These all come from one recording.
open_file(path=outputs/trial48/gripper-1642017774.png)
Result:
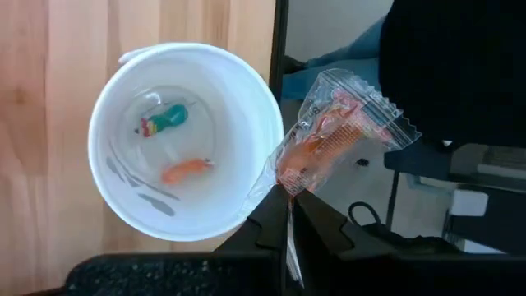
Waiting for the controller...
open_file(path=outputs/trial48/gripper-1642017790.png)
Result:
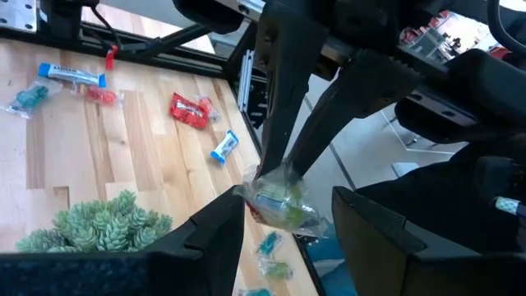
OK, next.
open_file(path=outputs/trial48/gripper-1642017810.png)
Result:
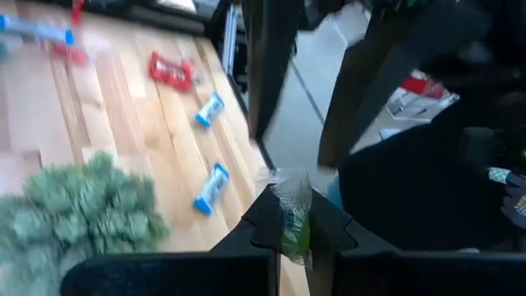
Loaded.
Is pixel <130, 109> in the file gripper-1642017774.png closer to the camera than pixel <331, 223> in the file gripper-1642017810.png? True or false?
False
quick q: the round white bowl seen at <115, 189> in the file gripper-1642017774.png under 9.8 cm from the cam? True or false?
False
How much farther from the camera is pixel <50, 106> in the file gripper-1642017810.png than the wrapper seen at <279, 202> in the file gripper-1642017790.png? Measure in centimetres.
26.1
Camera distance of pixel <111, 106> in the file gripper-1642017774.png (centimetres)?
16.6
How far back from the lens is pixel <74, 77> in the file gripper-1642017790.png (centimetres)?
45.0
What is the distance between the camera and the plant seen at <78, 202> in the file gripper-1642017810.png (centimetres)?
21.9
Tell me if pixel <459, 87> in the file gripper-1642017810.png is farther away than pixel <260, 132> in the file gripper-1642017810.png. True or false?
True
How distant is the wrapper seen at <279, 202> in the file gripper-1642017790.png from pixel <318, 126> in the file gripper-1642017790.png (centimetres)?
3.9
